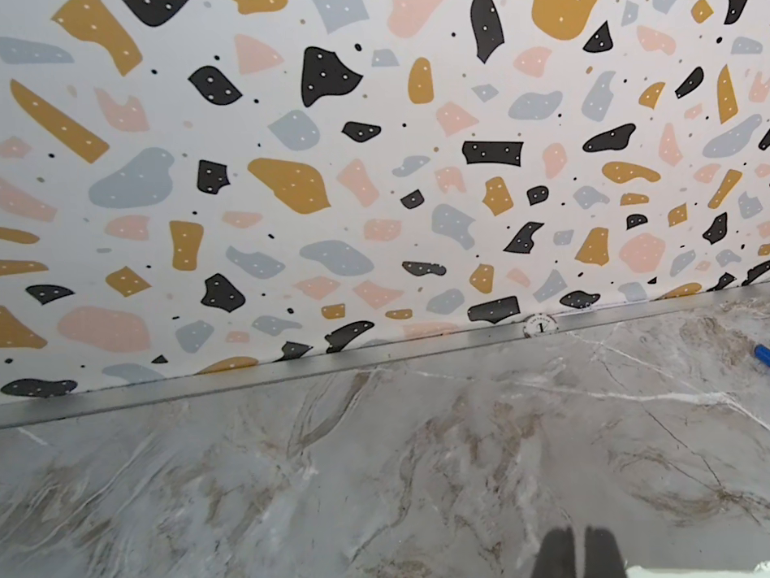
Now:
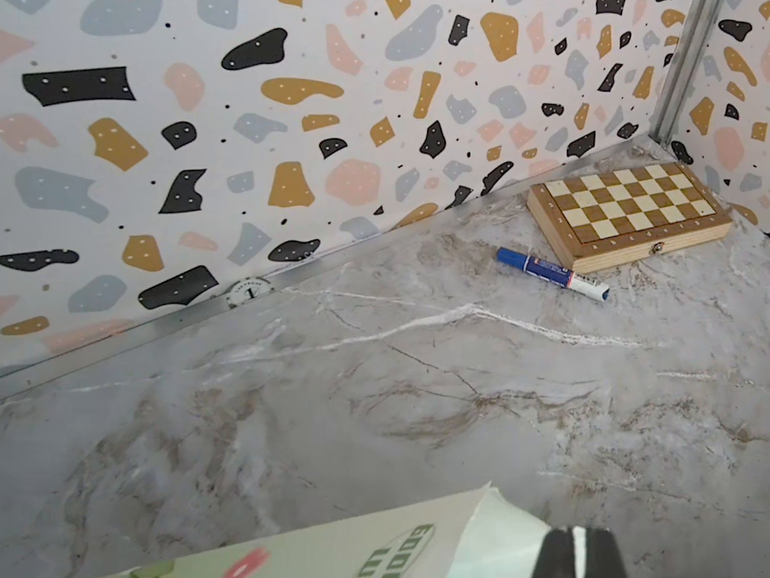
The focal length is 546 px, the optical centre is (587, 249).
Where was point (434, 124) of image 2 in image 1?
[722, 215]
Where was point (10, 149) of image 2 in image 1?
[438, 190]
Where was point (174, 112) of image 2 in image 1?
[540, 178]
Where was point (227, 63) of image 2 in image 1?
[587, 146]
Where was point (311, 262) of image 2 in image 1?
[588, 312]
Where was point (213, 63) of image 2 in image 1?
[577, 145]
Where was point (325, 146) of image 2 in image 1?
[630, 220]
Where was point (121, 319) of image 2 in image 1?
[452, 323]
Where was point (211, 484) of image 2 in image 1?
[496, 486]
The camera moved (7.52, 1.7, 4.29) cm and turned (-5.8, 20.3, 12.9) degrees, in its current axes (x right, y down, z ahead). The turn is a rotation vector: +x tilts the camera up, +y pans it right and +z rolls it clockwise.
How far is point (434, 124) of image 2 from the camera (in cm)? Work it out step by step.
In image 1: (722, 215)
Lens distortion: small, but non-square pixels can throw off triangulation
Depth ≈ 58.5 cm
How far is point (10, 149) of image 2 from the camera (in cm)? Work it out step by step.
In image 1: (438, 190)
Lens distortion: small
Corrected for the turn = (438, 190) rotated by (5.8, -20.3, -12.9) degrees = (174, 183)
Shift in x = 174 - 10 = 164 px
Pixels from centre = 174 - 587 = -413 px
Depth = (focal length * move right - pixels from centre * move ahead) / shift = (546 * 7.52 - (-413) * 4.29) / 164 = (4105.92 - (-1771.77)) / 164 = 5877.69 / 164 = 35.8 cm
